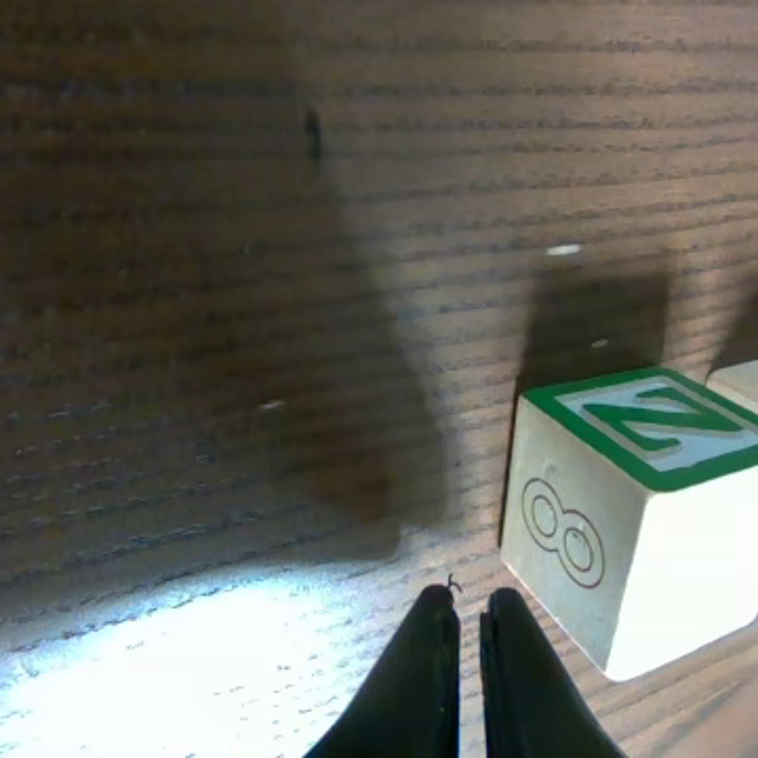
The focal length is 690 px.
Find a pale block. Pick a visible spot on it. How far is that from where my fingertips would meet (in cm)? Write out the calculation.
Where the fingertips would meet: at (463, 622), depth ≈ 9.5 cm
Pale block: at (655, 474), depth ≈ 8.3 cm
Ahead = object depth - fingertip depth = 8.3 - 9.5 = -1.2 cm
Right of the fingertips ≈ 2.3 cm
Down from the fingertips ≈ -2.2 cm
Distance = √(ahead² + right² + down²) = √((-1.2)² + 2.3² + (-2.2)²) = 3.4 cm
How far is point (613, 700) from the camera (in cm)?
15.3
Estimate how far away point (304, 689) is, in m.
0.104
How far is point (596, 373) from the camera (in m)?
0.109
